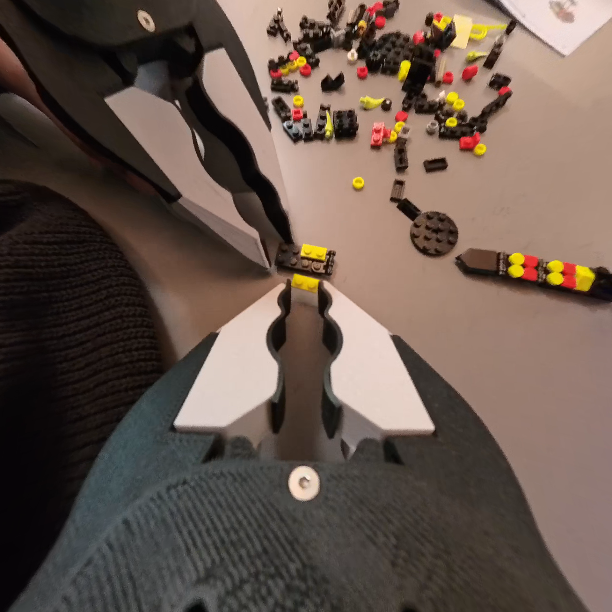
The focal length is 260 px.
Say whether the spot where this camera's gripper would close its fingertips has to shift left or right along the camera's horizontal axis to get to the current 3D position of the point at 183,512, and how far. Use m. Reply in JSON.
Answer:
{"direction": "left", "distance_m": 0.022}

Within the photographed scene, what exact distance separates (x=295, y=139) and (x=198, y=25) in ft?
0.285

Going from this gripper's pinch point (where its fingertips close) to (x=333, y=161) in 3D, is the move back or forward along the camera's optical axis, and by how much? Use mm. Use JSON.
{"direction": "forward", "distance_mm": 40}

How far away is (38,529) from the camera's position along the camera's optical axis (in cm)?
10.0

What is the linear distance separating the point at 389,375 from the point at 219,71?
0.158 meters

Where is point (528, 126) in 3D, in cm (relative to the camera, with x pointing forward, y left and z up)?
(19.6, -17.0, 13.7)

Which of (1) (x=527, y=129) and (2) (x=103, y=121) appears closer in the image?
(2) (x=103, y=121)

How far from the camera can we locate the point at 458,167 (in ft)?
0.623

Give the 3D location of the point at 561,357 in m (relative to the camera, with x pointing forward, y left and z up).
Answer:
(0.161, -0.160, -0.032)

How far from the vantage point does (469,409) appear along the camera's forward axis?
0.068 meters

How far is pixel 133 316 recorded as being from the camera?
0.145 metres

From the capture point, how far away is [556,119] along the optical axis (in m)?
0.197

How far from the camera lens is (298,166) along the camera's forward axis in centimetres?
19.1

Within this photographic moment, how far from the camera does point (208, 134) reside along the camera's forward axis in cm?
14.8

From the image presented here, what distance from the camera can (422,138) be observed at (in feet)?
0.641

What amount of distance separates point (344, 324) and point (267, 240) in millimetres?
105

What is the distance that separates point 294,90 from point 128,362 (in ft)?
0.755

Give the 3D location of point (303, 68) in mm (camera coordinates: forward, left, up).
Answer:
(207, 2, 192)

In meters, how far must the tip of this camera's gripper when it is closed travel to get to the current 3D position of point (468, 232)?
0.122

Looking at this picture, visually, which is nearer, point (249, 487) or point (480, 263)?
point (249, 487)

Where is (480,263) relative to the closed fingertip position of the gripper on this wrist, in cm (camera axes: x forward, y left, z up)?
(1.4, -11.3, 1.3)

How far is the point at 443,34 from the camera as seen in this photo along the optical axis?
20.8 cm

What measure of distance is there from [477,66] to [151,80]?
235 mm

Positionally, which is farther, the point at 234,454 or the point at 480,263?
the point at 480,263

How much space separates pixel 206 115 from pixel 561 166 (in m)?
0.246

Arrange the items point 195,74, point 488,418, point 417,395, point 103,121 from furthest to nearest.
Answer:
point 488,418 → point 195,74 → point 103,121 → point 417,395

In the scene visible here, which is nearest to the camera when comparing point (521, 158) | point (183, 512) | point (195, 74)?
point (183, 512)
